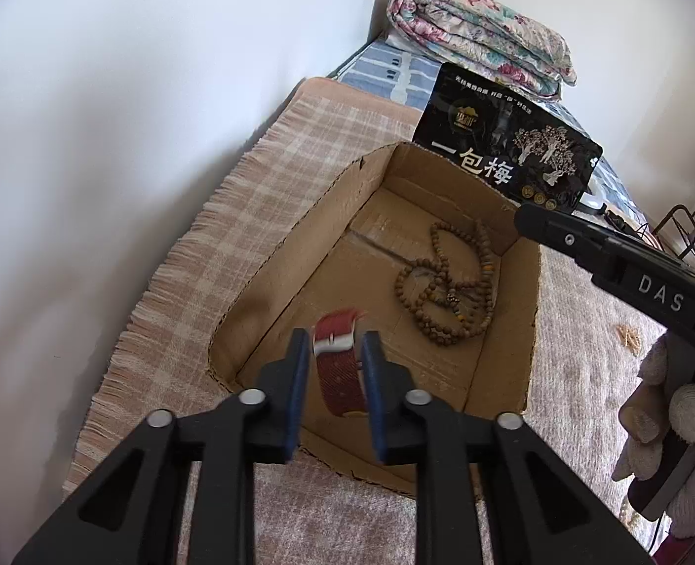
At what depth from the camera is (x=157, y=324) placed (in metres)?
0.190

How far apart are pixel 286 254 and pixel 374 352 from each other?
0.103 metres

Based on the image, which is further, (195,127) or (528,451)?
(195,127)

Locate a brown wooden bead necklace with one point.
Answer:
(451, 291)

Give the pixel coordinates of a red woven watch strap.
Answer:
(340, 370)

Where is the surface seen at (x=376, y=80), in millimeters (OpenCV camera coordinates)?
(71, -452, 578)

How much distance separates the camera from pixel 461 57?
792 millimetres

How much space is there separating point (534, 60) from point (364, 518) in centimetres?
125.8

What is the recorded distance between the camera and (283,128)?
348 mm

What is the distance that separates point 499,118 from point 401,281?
22.5 cm

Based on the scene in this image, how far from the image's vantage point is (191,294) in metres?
0.210

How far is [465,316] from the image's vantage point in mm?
247

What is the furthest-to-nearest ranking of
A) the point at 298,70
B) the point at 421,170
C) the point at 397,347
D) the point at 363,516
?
the point at 298,70 → the point at 421,170 → the point at 397,347 → the point at 363,516

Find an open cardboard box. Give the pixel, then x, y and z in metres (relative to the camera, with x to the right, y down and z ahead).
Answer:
(283, 252), at (-0.038, -0.018, 0.180)

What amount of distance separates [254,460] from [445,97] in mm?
351

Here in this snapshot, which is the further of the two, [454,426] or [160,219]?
[160,219]

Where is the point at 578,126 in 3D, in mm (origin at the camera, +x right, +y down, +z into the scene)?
(1060, -672, 937)

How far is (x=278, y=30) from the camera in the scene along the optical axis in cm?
27.4

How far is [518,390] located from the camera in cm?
16.3

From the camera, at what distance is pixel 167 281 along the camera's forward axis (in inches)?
8.19
